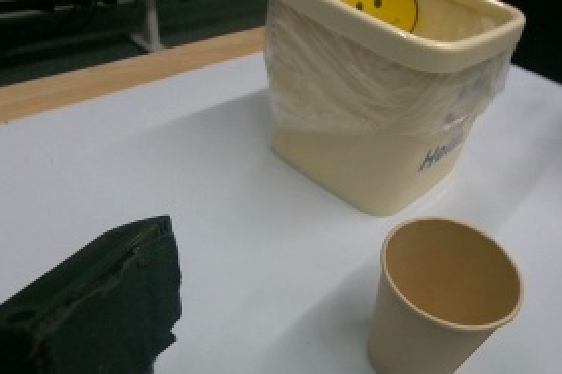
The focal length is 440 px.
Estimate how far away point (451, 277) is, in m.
0.26
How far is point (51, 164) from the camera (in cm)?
33.9
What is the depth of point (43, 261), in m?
0.27
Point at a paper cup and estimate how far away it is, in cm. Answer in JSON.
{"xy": [443, 302], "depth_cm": 27.4}
